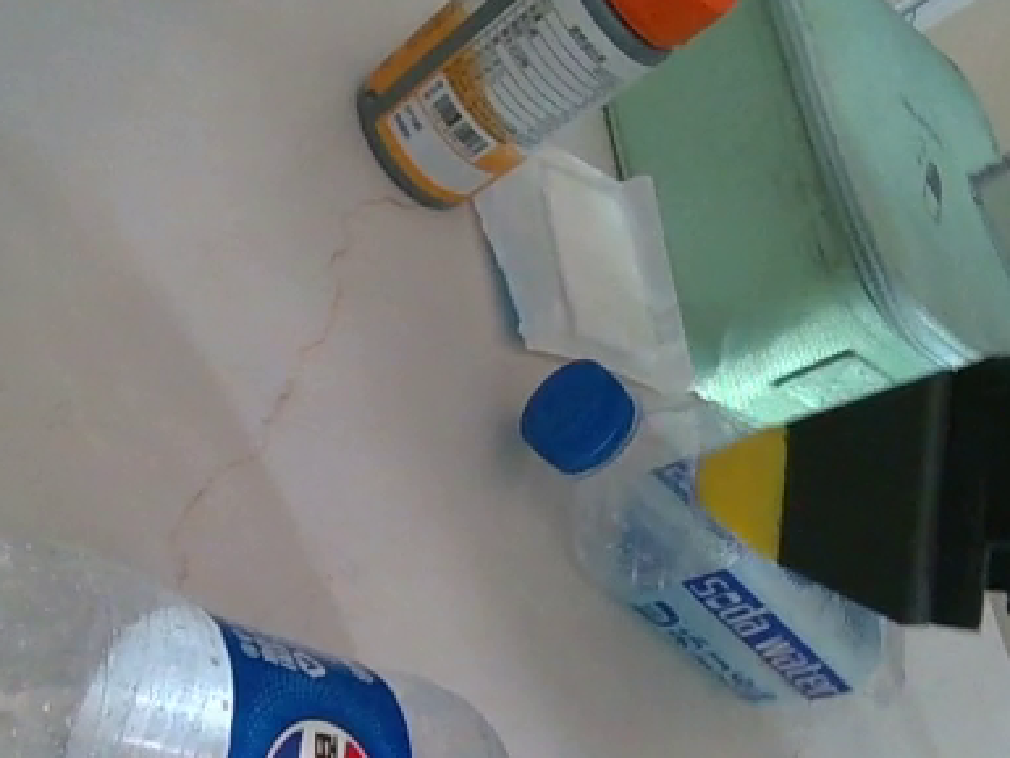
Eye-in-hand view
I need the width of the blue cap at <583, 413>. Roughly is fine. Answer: 3 centimeters
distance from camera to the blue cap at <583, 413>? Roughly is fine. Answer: 30 centimeters
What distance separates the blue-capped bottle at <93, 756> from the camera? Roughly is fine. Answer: 15 centimeters
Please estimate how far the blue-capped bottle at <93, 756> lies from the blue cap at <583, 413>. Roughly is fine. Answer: 19 centimeters
